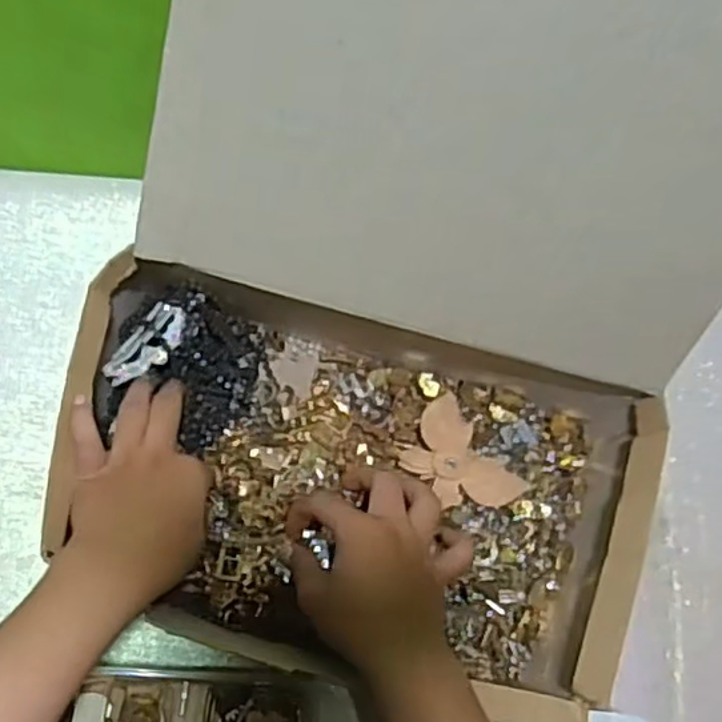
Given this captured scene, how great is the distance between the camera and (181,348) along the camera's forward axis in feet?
1.613

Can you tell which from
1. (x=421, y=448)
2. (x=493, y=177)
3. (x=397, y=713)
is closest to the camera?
(x=397, y=713)

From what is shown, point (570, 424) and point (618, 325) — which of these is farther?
point (570, 424)

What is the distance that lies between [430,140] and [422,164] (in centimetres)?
1.2

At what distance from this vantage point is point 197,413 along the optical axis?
523 mm

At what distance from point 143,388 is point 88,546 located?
0.119 m

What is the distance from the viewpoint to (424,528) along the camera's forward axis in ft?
1.538

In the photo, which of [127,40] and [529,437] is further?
[529,437]

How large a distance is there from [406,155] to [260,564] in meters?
0.252

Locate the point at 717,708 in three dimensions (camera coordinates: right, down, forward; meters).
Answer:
(0.247, 0.244, 0.582)

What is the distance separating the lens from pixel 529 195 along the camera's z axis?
461mm

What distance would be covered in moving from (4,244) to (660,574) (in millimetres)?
515

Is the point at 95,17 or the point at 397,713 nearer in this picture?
the point at 397,713

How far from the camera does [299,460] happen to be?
0.551m

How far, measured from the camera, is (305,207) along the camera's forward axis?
0.455m

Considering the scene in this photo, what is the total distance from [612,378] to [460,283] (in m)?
0.103

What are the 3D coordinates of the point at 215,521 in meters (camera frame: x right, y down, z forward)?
(-0.094, 0.102, 0.511)

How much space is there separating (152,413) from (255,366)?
114 mm

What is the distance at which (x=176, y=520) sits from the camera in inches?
16.30

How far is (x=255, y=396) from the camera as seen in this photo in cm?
55.3

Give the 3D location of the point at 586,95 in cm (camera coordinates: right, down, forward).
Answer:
(10.2, -12.0, 43.7)

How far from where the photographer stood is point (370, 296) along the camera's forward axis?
482mm

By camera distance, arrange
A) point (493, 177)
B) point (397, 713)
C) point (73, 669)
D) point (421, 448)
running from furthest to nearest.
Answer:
point (421, 448), point (493, 177), point (397, 713), point (73, 669)
